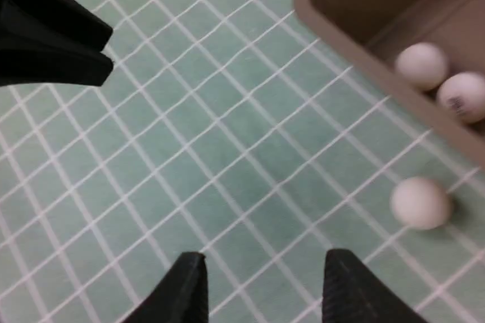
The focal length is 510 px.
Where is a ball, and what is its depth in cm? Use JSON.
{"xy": [422, 208], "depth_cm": 38.0}
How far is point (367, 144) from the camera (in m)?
0.450
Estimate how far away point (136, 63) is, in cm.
56.8
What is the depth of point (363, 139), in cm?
45.3
